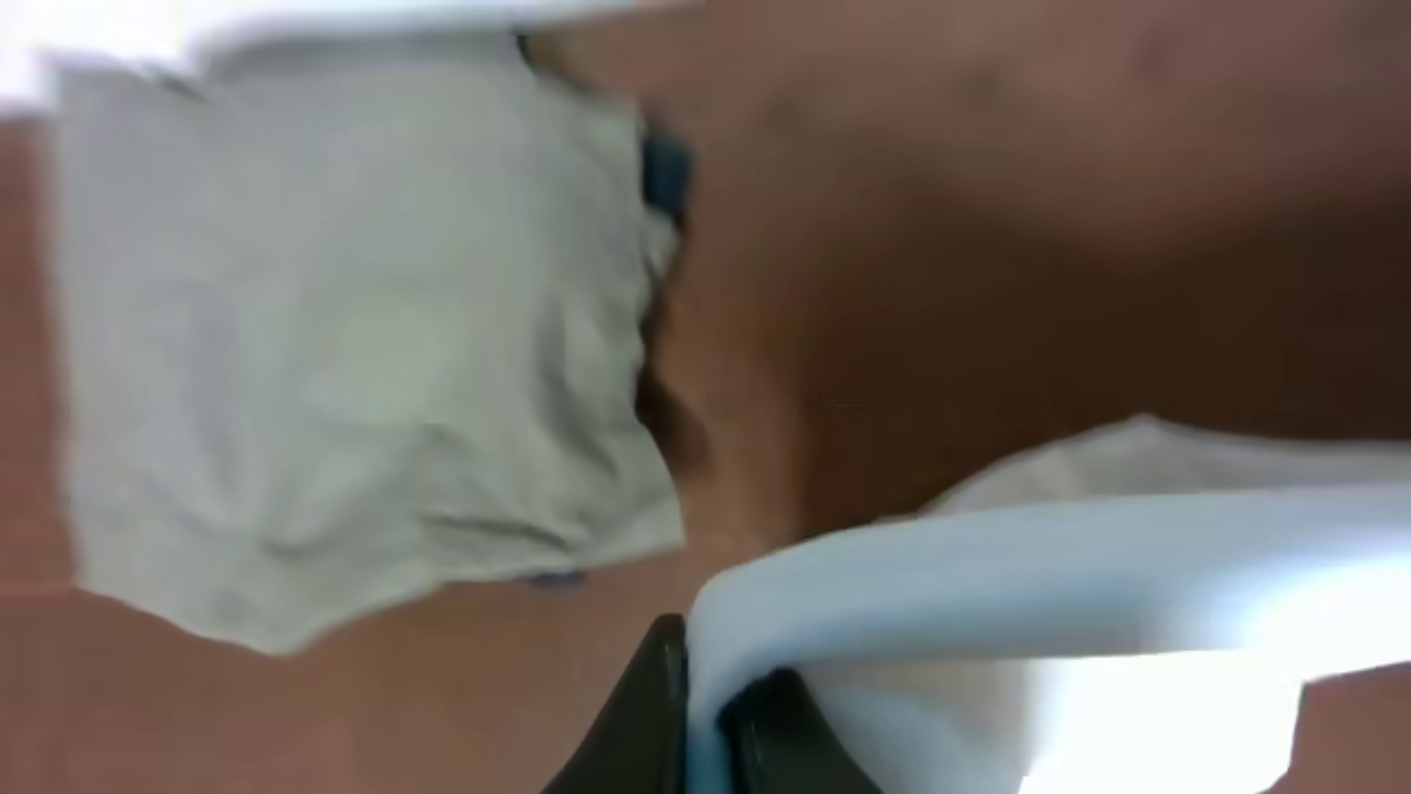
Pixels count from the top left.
Query: What's the camera depth reading for the white cloth @ [364, 245] (mm)? A rough figure will do. Say it as you would aloud.
Result: three hundred thirty-one millimetres
Query: Would the white cloth @ [364, 245] go between two walls 600 millimetres apart? Answer yes or no.
Result: yes
